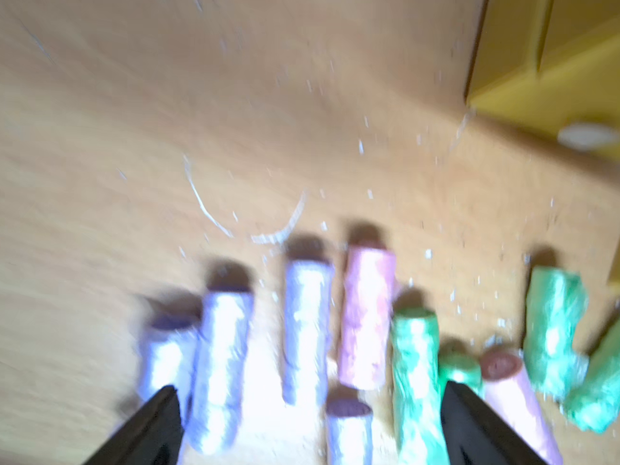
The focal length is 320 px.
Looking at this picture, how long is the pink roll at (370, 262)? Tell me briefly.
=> Maybe 4in.
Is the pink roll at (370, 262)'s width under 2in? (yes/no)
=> yes
